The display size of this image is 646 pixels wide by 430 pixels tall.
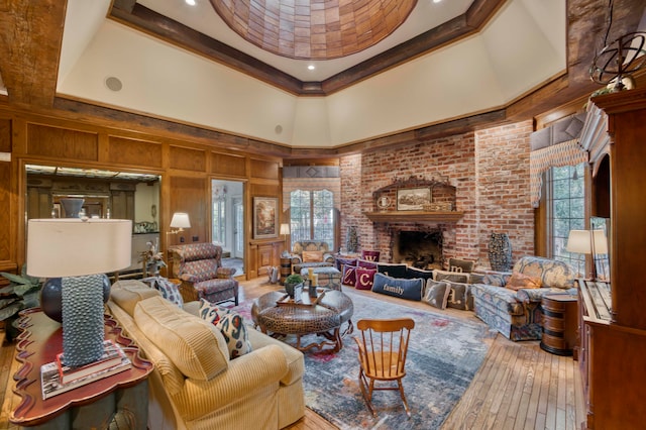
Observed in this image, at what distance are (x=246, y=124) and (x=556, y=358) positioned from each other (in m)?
5.97

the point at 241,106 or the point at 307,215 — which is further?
the point at 307,215

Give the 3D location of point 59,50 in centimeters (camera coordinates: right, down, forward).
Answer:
(-216, -135, 230)

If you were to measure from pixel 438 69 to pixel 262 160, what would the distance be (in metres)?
4.21

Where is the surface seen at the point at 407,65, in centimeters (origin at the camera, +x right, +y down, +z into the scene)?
(139, -247, 463)

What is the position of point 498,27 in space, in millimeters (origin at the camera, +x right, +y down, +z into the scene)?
(2211, -2364, 3545)

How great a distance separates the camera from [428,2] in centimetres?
347

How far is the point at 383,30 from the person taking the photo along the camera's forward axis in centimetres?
409

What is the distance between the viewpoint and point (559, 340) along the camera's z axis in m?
3.05

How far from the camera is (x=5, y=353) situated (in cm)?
314

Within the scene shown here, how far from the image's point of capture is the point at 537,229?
4559 millimetres

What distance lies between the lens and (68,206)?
69.5 inches

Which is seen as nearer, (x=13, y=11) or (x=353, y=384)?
(x=13, y=11)

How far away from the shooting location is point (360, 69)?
5.09 meters

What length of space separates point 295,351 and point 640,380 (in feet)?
7.00

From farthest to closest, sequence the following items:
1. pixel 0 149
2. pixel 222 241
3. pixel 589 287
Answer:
pixel 222 241 > pixel 0 149 > pixel 589 287

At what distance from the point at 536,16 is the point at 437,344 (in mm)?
3851

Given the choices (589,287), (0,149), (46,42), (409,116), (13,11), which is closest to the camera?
(13,11)

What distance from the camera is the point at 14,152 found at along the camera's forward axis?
3840 millimetres

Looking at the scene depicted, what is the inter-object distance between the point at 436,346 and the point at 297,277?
73.0 inches

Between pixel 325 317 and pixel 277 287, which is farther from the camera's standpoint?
pixel 277 287

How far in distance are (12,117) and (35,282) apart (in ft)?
7.64

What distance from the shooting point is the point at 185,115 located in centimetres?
493
